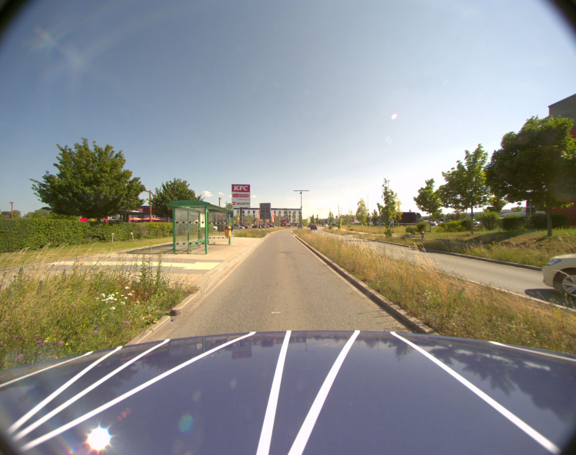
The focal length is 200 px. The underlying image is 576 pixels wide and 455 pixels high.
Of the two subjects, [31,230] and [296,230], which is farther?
[296,230]

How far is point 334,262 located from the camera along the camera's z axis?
7.87m

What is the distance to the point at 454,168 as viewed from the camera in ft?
61.7

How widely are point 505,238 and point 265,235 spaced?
21585 millimetres

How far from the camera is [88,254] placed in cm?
912

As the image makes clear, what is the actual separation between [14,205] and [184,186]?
153 ft

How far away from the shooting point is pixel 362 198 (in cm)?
4569

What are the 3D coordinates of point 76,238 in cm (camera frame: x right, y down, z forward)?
(-1188, 48, 1128)

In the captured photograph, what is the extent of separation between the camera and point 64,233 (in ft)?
34.9

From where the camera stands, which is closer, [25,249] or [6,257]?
[6,257]

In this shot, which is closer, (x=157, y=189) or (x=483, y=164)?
(x=483, y=164)

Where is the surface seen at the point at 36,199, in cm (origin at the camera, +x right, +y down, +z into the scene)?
(-1422, -173, 1139)

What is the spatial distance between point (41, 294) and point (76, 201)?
1249cm

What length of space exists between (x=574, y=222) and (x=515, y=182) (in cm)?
1037

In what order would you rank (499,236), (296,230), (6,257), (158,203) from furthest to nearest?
(296,230)
(158,203)
(499,236)
(6,257)

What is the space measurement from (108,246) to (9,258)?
379cm

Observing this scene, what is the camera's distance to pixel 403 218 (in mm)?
31463

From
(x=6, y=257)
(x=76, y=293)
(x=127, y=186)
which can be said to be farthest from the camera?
(x=127, y=186)

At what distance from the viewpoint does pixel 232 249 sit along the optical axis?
41.3 ft

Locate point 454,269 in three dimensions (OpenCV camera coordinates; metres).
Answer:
(6.40, 1.52, 7.83)

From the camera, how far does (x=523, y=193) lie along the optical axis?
1333 centimetres

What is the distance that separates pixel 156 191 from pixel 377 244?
2350cm

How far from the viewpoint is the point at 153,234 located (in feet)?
59.0
